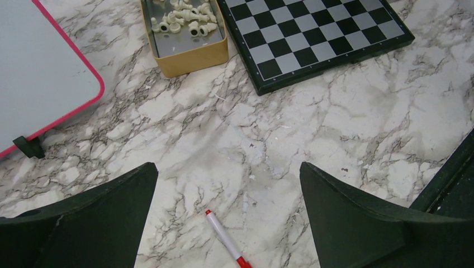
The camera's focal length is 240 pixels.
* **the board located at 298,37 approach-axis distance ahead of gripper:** 30.2 cm
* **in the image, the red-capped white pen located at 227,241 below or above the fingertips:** below
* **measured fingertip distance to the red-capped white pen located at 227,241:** 19.7 cm
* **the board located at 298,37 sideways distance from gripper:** right by 10.9 cm
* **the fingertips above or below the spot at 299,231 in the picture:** above
